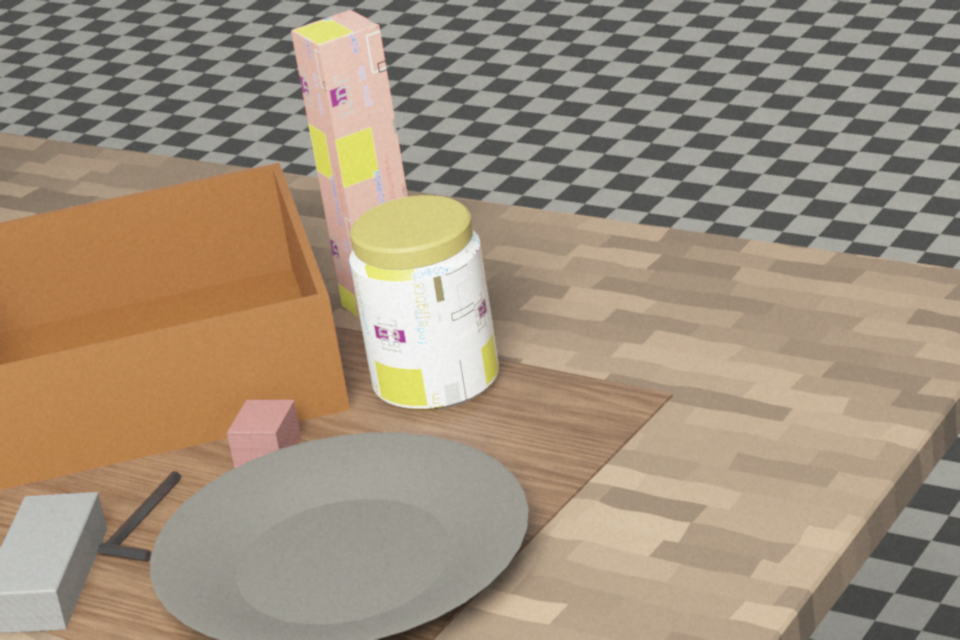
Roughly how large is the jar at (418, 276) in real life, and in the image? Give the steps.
Physical span ≈ 13.4 cm
Edges: (405, 197), (441, 409)
Span in pixels = √((441 − 405)² + (409 − 197)²) = 215 px
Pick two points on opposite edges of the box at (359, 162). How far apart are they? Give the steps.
Physical span ≈ 5.7 cm
Edges: (317, 170), (400, 155)
Span in pixels = √((400 − 317)² + (170 − 155)²) = 84 px
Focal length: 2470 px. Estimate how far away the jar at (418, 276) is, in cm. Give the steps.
Distance = focal length × physical span ÷ span in pixels = 2470 × 13.4 ÷ 215 = 153.9 cm
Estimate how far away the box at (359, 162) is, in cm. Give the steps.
Distance = focal length × physical span ÷ span in pixels = 2470 × 5.7 ÷ 84 = 167.6 cm
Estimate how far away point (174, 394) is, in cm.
152.2
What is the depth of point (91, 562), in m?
1.43
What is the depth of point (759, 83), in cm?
356.4
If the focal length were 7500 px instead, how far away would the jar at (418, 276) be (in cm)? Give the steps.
Distance = focal length × physical span ÷ span in pixels = 7500 × 13.4 ÷ 215 = 467.4 cm
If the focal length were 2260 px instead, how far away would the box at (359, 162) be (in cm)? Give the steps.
Distance = focal length × physical span ÷ span in pixels = 2260 × 5.7 ÷ 84 = 153.4 cm
